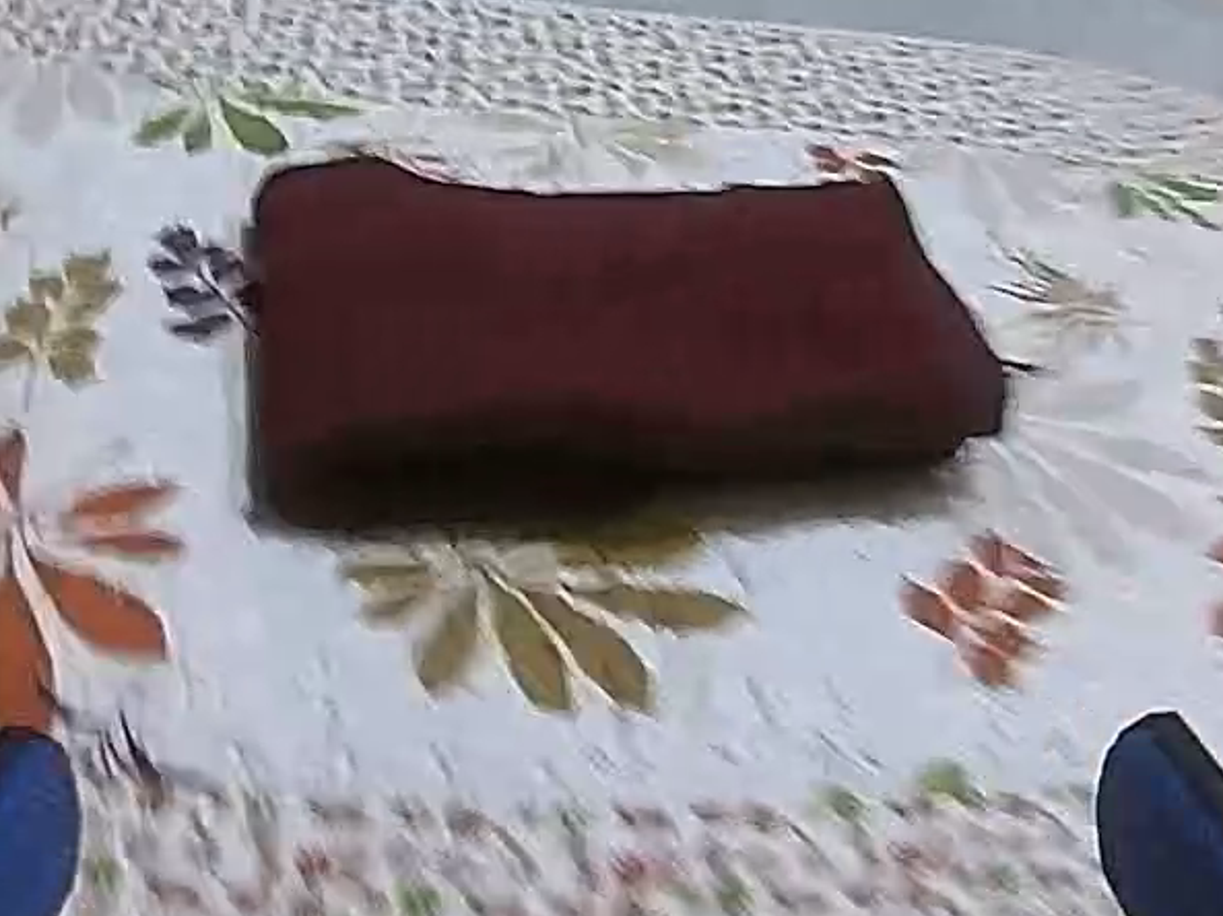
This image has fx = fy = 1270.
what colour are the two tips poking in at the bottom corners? dark blue
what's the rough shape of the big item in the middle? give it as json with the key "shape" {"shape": "rectangle"}
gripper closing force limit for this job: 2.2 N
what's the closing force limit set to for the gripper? 2.2 N
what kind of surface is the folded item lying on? a white cloth with a leaf print
